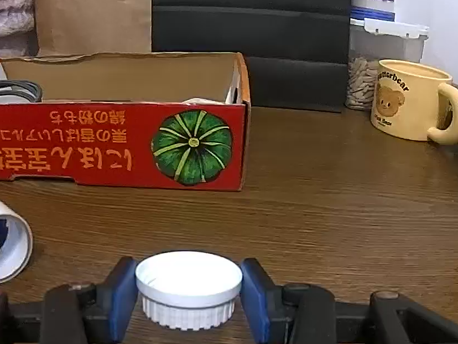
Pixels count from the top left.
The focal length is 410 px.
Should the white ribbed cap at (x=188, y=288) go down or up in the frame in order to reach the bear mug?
Up.
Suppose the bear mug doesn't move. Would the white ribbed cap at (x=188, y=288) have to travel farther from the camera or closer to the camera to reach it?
Farther.
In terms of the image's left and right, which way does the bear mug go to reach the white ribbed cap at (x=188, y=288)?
Left.
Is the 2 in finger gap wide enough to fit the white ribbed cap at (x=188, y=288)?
Yes.
